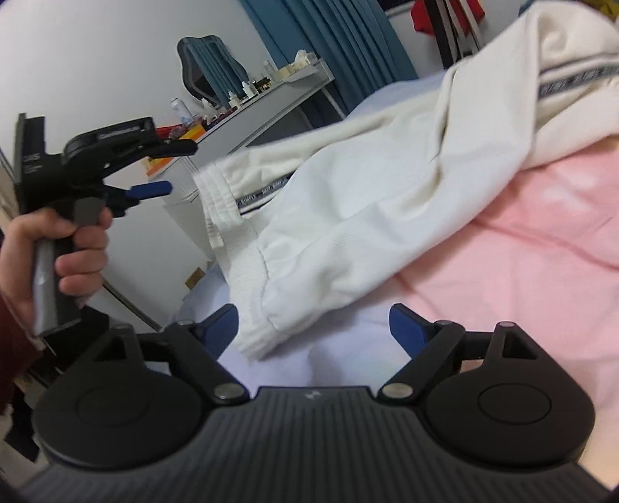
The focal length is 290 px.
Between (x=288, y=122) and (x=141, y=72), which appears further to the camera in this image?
(x=288, y=122)

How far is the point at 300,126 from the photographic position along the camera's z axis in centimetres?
198.3

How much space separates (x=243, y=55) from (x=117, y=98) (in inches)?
37.54

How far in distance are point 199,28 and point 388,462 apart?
2.214 meters

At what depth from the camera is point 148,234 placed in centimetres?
143.7

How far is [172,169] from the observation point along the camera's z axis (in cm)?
114.1

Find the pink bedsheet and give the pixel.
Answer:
(522, 271)

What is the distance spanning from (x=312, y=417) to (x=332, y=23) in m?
1.894

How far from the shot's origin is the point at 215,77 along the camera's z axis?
1.555 m

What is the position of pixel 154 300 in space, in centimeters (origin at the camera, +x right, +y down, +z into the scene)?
(-94.2, 32.4, 148.0)

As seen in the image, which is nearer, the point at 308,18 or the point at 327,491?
the point at 327,491

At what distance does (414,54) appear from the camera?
1.364 metres

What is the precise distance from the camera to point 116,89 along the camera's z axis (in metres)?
1.174

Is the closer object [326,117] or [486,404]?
[486,404]

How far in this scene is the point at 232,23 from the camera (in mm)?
1601

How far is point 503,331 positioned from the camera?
0.240 feet

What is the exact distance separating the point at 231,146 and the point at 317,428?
133.7 cm

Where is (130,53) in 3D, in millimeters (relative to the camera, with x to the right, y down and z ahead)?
(-1109, -1137, 1172)
